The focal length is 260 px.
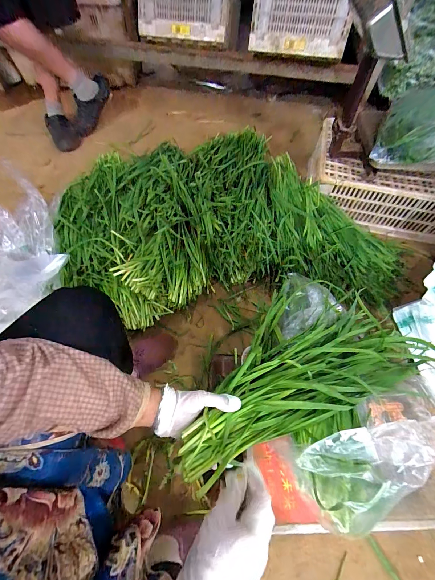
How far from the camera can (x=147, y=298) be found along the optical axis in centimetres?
70.8

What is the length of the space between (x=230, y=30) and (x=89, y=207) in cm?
98.6

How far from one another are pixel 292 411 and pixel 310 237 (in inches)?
22.18

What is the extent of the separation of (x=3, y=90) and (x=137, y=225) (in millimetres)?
1388

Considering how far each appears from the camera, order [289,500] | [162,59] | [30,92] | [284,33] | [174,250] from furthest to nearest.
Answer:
1. [30,92]
2. [162,59]
3. [284,33]
4. [174,250]
5. [289,500]

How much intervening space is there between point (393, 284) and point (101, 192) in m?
0.97

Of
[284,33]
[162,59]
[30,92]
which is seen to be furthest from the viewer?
[30,92]

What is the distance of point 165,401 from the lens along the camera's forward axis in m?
0.38

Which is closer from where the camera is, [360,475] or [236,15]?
[360,475]

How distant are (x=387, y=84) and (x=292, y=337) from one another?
1.32 m

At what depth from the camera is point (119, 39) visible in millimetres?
1195

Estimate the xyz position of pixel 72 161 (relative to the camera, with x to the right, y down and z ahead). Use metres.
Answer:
(-0.704, -0.621, 1.256)

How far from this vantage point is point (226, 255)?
0.77m

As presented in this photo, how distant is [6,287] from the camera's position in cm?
60.3

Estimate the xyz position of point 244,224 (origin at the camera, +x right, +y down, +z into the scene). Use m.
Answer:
(0.071, -0.173, 0.688)

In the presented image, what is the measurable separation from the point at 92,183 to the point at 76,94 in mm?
643

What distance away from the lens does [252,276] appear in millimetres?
848

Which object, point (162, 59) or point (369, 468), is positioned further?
point (162, 59)

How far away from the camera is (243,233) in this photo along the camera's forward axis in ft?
2.36

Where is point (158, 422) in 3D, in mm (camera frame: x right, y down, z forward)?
(-86, 191, 374)

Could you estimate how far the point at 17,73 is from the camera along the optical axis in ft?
4.15

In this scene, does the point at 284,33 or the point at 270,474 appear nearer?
the point at 270,474

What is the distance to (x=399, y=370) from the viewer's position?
0.47m
